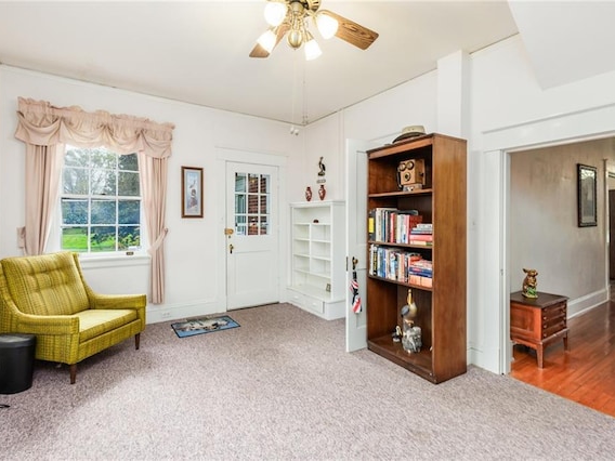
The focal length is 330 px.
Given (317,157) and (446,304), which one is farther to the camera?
(317,157)

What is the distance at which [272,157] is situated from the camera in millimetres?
4975

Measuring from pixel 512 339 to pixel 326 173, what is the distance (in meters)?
2.96

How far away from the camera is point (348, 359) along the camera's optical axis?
306cm

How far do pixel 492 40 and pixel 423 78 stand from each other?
0.73 metres

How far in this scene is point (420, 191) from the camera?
110 inches

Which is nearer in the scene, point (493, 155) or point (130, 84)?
point (493, 155)

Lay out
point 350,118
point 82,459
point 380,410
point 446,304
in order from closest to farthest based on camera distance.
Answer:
point 82,459
point 380,410
point 446,304
point 350,118

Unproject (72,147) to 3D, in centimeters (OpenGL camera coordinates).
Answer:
(-261, 92, -364)

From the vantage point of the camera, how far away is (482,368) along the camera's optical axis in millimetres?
2924

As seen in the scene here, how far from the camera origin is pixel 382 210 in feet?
10.5

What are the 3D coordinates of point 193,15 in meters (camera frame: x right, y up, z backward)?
(-0.85, 1.59, -2.45)

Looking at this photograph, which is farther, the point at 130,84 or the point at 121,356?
the point at 130,84

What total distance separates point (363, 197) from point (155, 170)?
2.51 metres

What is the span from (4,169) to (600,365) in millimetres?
5800

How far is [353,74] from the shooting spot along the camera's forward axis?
3438 mm

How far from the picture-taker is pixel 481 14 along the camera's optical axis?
96.6 inches

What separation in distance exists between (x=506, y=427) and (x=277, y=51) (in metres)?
3.28

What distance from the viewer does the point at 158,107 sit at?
4.06 metres

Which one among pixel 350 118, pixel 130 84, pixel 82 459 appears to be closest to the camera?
pixel 82 459

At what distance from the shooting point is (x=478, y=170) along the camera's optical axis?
9.66 ft

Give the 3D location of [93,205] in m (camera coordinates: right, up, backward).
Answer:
(-2.46, 0.29, -3.78)

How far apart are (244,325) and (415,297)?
2.02 meters
